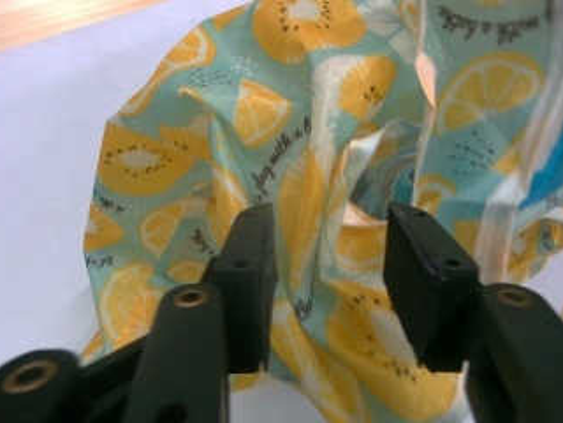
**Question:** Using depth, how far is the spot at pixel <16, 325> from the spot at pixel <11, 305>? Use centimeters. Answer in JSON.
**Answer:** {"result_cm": 1.3}

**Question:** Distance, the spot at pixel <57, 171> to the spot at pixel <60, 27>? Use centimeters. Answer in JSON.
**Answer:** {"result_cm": 14.2}

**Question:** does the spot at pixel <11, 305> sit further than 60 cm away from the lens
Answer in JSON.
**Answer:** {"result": false}

